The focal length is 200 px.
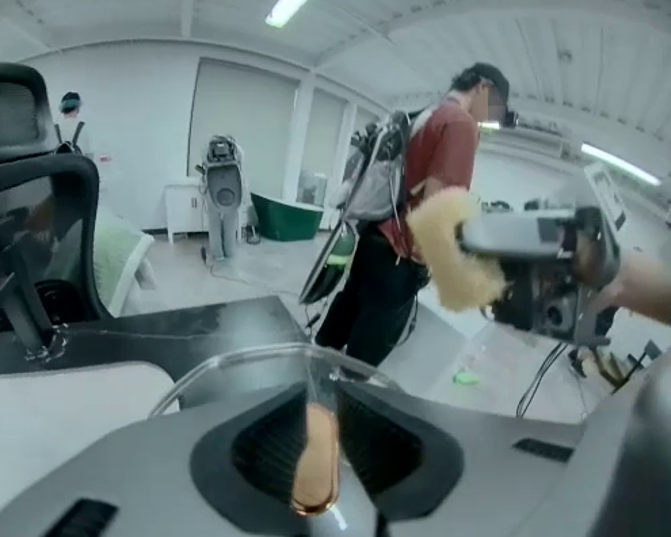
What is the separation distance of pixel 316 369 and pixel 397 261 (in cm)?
48.9

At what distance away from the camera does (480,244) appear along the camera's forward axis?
125mm

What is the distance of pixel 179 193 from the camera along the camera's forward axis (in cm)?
198.9

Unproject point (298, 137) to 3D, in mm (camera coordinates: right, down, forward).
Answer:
(-557, -2090, 2938)

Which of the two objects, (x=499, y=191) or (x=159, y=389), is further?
(x=499, y=191)

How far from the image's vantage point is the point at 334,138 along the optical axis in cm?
335.9

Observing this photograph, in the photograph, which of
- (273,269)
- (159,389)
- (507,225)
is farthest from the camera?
(273,269)

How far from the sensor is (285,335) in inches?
11.37

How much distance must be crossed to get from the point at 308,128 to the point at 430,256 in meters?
3.717

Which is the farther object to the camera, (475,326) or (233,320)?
(475,326)

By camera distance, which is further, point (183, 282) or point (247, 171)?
point (247, 171)

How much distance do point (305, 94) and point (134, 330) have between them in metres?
3.732

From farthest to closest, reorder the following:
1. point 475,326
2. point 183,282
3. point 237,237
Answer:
point 237,237
point 183,282
point 475,326

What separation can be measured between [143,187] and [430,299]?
3359 mm

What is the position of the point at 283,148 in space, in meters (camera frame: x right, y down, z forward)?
(-0.804, -1.943, 2.992)

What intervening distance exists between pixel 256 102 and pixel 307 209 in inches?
71.32

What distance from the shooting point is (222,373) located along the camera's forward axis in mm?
201

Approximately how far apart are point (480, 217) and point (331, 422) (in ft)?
0.731

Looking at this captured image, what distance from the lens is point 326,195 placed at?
12.479 ft

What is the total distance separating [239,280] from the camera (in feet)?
5.842

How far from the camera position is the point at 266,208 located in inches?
104.17

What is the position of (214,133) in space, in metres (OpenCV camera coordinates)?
(-1.659, -1.931, 2.332)

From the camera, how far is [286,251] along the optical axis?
266.0 centimetres
